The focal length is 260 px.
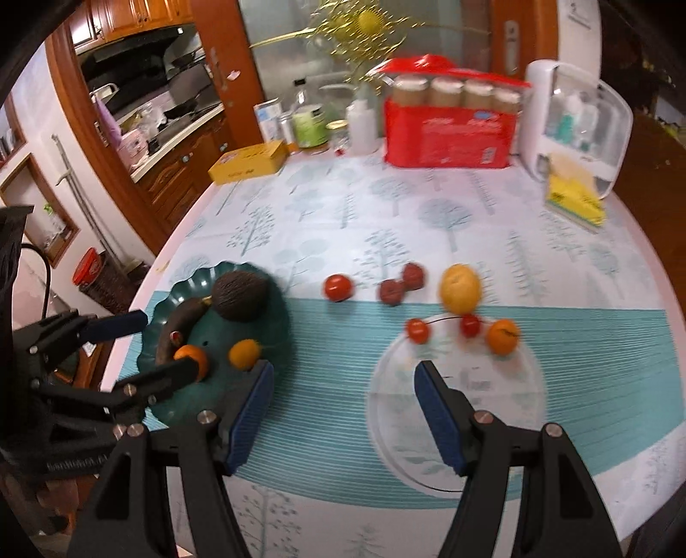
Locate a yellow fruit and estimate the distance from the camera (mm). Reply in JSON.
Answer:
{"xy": [460, 289], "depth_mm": 256}

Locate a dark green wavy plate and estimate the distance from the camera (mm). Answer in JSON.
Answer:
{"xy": [275, 313], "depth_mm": 304}

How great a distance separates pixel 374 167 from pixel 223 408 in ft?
1.730

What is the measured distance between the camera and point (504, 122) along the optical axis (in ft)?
1.156

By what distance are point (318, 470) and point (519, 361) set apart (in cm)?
24.4

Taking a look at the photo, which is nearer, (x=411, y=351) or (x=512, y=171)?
(x=411, y=351)

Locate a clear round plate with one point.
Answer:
(528, 408)

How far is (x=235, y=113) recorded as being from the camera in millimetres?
572

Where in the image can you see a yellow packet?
[575, 202]

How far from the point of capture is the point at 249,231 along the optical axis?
1.408 ft

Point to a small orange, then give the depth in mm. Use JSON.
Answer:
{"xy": [503, 336], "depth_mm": 231}

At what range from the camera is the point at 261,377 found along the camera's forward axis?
0.334 feet

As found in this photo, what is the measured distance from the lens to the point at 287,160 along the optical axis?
576mm

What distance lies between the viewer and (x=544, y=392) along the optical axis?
0.703 feet

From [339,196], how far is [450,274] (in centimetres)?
26.7

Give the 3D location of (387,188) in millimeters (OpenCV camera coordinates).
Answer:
(79, -194, 445)

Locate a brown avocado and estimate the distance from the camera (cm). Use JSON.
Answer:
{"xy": [240, 297], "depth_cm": 28.6}

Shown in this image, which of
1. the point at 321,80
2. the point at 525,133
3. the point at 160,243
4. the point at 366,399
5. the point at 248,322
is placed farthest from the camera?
the point at 160,243

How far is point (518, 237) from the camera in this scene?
34.2cm

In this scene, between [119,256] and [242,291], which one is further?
[119,256]

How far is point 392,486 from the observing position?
0.195 m

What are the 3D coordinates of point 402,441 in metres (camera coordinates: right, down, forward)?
(0.056, 0.140, 0.220)

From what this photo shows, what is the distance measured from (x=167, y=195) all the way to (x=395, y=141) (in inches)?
51.20
